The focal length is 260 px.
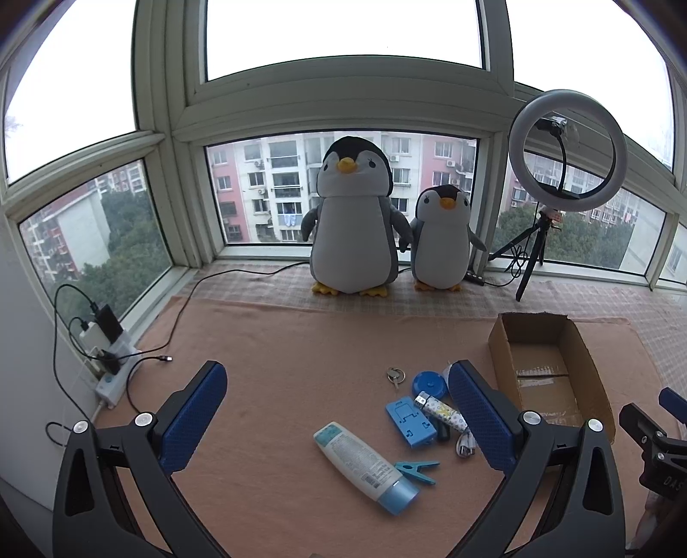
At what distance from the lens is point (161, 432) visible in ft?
0.186

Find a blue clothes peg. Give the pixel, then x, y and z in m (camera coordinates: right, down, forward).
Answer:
[415, 471], at (0.087, 0.211, 0.235)

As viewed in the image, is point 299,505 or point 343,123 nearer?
point 299,505

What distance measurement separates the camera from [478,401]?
0.076 metres

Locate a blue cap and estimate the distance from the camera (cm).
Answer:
(399, 495), 20.2 cm

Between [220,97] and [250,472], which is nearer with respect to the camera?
[250,472]

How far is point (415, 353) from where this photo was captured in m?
0.394

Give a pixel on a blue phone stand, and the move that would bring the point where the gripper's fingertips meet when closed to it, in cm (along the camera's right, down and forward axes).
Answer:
[409, 421], offset (8.9, 13.4, 15.8)

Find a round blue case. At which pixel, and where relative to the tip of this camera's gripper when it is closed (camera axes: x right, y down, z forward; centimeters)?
(429,381), offset (12.7, 10.0, 20.5)

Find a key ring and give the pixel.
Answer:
(395, 376)

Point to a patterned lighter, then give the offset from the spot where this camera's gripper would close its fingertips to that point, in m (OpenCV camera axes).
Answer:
(442,410), offset (0.130, 0.122, 0.154)

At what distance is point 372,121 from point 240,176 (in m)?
0.336

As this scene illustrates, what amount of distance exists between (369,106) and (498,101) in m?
0.244

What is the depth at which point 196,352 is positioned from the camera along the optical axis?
1.336ft

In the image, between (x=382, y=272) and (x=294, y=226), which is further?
(x=294, y=226)

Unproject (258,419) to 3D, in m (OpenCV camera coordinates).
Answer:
(-0.108, 0.180, 0.312)

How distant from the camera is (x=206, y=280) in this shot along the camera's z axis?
23.38 inches

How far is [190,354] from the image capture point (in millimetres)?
403

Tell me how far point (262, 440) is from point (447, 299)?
418mm

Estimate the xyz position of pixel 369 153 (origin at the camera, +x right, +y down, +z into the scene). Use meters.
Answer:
(0.055, -0.230, 0.419)

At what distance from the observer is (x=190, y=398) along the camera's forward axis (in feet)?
0.246

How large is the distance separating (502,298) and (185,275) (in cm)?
76.0

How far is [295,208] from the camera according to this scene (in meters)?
0.599
